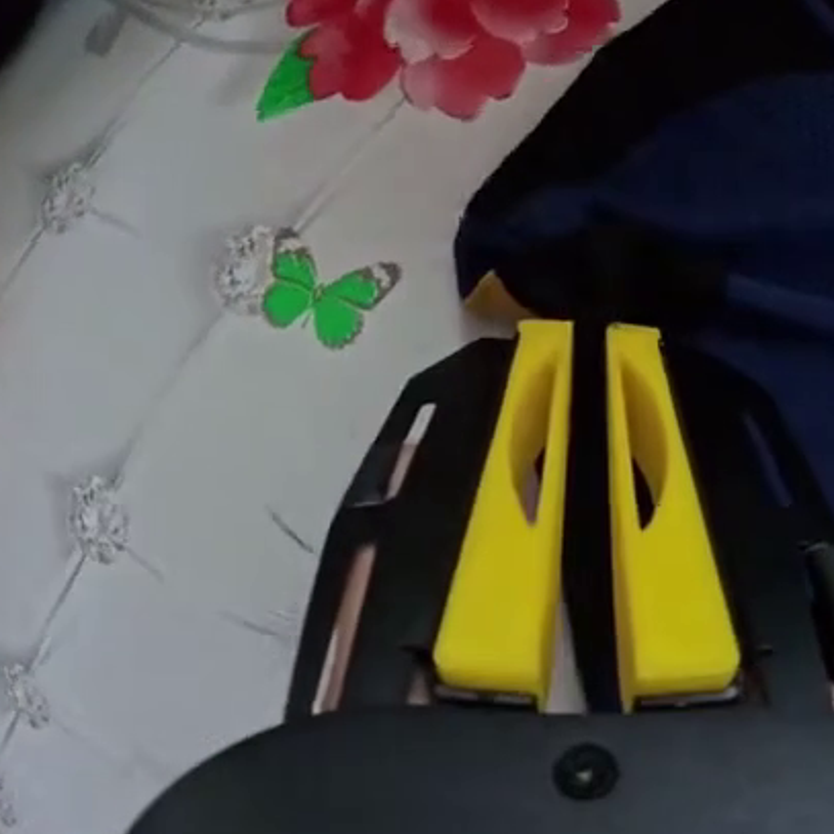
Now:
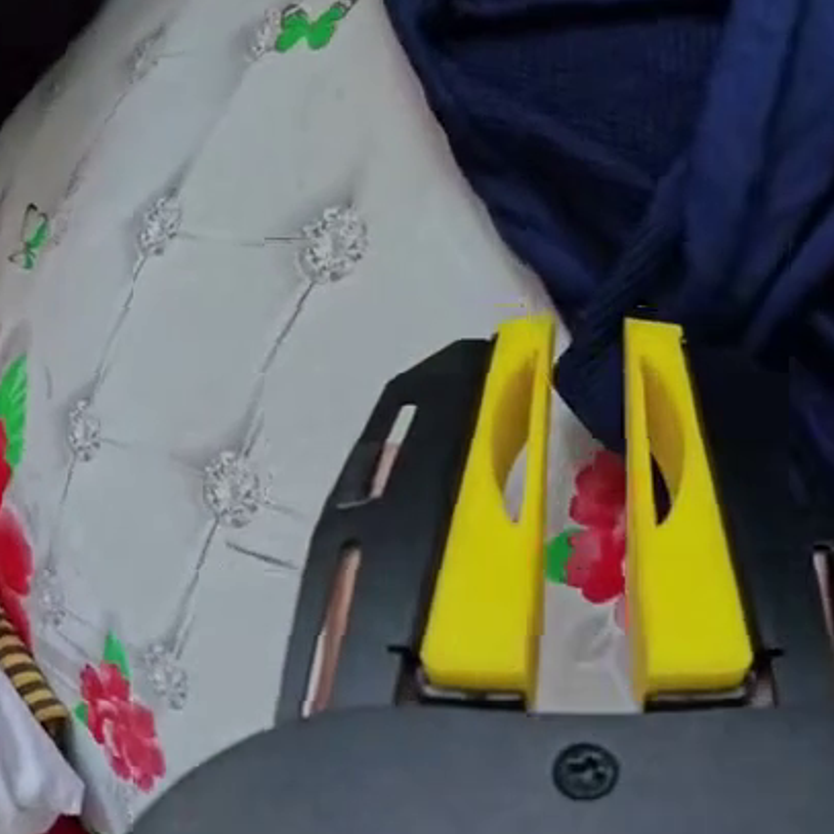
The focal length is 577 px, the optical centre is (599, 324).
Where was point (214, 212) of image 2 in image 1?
[180, 543]
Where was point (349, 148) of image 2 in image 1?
hidden
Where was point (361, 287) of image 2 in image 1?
hidden
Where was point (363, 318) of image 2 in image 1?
hidden
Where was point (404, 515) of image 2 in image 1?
on the gripper
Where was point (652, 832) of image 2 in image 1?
on the gripper
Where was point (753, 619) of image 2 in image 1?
on the gripper
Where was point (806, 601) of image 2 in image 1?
on the gripper
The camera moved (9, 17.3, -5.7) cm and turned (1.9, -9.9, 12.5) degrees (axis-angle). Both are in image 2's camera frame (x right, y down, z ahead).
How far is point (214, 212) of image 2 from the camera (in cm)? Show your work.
In image 1: (180, 543)
Lens distortion: too large to triangulate
Depth ~ 24.9 cm
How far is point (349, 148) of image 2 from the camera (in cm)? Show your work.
In image 1: hidden, so can't triangulate
Depth ~ 24.1 cm
